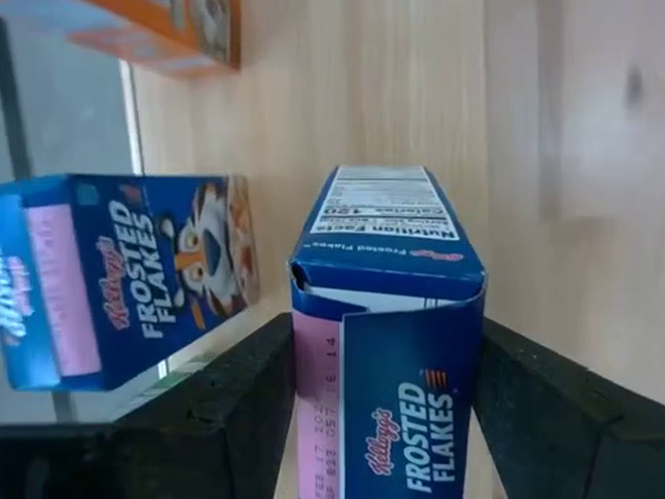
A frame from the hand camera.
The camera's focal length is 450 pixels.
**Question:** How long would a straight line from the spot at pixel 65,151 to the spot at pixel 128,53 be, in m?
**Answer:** That's roughly 1.356 m.

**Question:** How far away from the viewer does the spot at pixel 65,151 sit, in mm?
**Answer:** About 1343 mm.

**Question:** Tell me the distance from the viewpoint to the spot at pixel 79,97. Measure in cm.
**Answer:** Its depth is about 130.2 cm.

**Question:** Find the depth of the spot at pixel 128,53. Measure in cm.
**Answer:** Roughly 20.1 cm from the viewpoint.

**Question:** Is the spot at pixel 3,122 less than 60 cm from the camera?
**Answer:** No

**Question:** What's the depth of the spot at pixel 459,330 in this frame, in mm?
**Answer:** Looks like 87 mm.

